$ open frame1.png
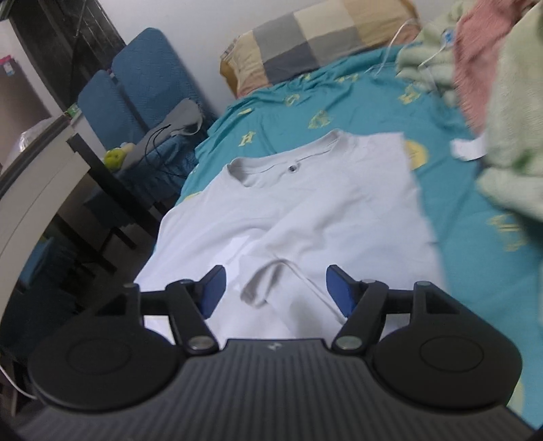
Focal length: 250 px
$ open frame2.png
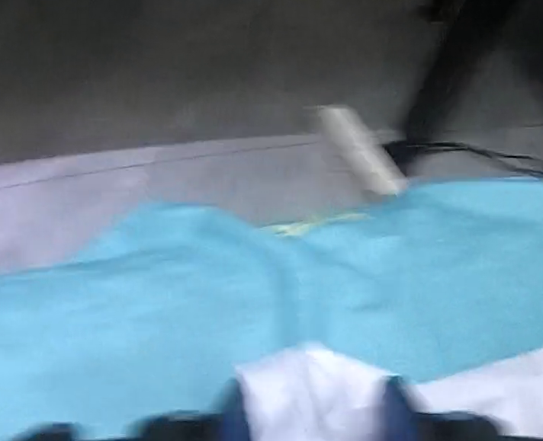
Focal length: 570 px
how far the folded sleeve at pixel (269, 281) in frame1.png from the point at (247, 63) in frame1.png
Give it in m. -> The distance is about 0.825 metres.
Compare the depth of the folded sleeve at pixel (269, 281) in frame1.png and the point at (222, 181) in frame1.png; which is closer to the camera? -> The folded sleeve at pixel (269, 281) in frame1.png, I think.
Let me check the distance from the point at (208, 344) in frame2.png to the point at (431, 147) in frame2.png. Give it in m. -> Best guess: 0.703 metres.
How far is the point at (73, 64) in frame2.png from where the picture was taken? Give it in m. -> I'd say 0.819 metres.
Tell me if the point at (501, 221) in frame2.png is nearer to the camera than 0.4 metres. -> yep
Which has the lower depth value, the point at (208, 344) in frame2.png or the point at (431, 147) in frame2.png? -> The point at (208, 344) in frame2.png is in front.
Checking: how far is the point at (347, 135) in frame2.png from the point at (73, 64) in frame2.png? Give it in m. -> The distance is about 0.433 metres.
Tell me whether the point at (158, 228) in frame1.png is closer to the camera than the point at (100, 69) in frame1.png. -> yep
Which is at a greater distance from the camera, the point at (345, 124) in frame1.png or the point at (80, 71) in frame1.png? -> Looks like the point at (80, 71) in frame1.png.
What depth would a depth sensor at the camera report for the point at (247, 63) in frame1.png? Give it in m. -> That's 0.802 metres.
